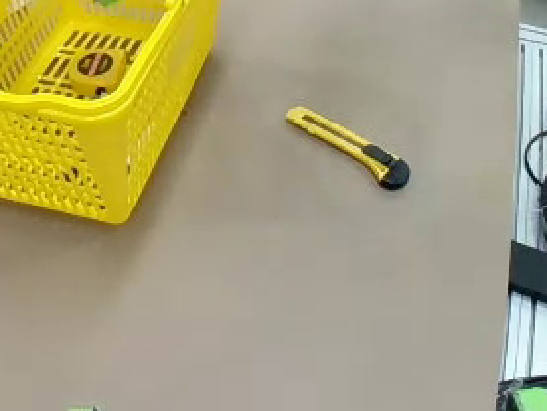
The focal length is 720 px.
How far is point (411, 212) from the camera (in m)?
0.67
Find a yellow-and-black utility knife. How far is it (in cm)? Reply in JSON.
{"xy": [391, 170], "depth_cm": 68.9}
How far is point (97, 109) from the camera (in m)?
0.48
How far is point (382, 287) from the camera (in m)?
0.62
